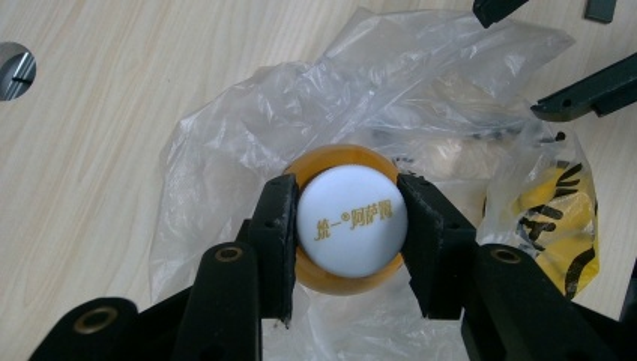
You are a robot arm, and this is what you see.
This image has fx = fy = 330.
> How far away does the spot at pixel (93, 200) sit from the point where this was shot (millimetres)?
252
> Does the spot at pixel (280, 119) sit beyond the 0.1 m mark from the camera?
Yes.
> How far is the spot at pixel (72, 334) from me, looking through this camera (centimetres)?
5.1
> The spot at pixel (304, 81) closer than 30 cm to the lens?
Yes.
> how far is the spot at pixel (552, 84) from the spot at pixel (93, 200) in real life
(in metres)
0.371
